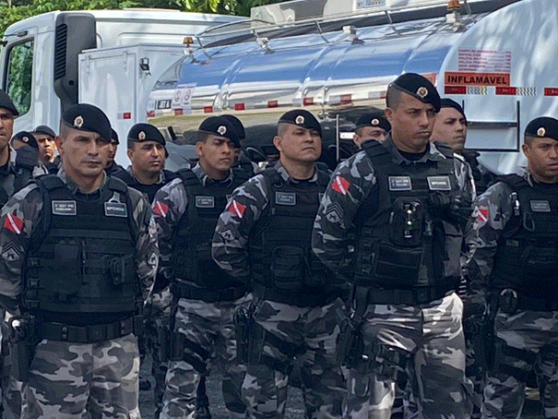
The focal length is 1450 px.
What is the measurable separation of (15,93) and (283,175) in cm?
866

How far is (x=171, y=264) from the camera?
7.97 m

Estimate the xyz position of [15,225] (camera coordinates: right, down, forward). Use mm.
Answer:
(-1020, 62, 5591)

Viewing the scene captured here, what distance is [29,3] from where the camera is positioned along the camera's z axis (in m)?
44.0

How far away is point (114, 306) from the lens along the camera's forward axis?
5.57m

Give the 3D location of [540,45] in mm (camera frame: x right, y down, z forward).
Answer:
(1652, -1035, 9301)

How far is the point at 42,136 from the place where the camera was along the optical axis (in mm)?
9924

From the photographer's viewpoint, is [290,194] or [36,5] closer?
[290,194]

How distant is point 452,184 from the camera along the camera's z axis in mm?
6064

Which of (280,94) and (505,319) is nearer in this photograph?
(505,319)

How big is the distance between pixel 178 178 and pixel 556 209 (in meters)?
2.17

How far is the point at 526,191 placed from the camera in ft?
23.8

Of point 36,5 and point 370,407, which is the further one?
point 36,5

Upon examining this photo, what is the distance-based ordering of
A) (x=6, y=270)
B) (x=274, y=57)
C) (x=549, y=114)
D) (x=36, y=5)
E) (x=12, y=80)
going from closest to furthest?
(x=6, y=270)
(x=549, y=114)
(x=274, y=57)
(x=12, y=80)
(x=36, y=5)

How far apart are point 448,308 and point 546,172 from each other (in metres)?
1.47

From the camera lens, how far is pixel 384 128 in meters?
7.82

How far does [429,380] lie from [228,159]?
2398 millimetres

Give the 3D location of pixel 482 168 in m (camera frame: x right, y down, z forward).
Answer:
(1.24, -0.25, 8.93)

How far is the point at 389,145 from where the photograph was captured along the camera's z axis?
6.14 metres

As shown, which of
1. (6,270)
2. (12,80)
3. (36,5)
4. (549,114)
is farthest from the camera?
(36,5)

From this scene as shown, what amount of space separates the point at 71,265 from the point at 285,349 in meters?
1.68

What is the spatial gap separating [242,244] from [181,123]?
17.0 feet

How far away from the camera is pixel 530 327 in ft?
23.3
